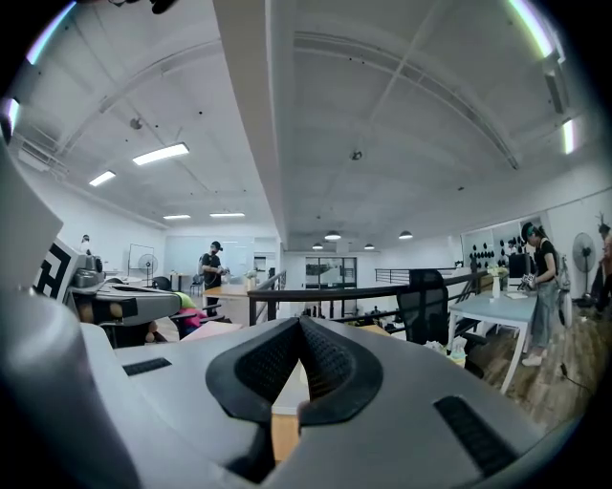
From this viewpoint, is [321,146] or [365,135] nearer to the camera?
[365,135]

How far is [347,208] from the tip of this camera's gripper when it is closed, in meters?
5.900

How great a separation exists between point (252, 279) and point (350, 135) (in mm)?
3079

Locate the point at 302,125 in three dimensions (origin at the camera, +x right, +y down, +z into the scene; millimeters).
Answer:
(-11, -2088, 2078)

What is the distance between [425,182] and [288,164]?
3.949 meters

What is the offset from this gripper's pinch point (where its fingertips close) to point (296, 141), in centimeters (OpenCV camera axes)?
(-11.7, -209.0, 235.8)

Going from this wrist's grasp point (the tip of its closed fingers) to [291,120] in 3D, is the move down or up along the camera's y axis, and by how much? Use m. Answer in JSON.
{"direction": "up", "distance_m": 2.157}

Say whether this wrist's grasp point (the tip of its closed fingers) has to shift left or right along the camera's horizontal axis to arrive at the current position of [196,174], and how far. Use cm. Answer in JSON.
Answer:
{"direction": "left", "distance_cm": 297.0}

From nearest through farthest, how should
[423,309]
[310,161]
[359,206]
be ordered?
1. [423,309]
2. [310,161]
3. [359,206]

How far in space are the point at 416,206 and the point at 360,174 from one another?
11.035 ft

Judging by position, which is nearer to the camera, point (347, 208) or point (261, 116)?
point (261, 116)

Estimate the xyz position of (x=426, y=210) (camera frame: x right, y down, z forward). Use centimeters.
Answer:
(499.1, -144.7, 476.7)

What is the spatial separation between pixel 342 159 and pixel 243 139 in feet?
7.070

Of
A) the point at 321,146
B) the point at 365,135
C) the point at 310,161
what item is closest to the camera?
the point at 365,135

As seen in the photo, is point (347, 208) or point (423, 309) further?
point (347, 208)

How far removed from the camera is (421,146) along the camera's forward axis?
6.990ft

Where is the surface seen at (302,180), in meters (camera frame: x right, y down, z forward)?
(-0.018, -1.830, 3.793)

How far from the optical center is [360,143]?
7.893 feet

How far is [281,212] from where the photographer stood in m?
2.567

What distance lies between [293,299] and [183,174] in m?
4.592

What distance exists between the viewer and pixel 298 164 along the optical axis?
316.7 centimetres

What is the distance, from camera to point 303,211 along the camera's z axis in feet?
19.317

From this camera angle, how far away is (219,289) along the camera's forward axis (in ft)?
7.425

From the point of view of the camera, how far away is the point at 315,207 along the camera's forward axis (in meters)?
5.559

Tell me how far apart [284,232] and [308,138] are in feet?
8.033

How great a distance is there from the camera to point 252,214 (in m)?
5.502

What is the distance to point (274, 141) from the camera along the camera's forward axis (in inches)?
39.96
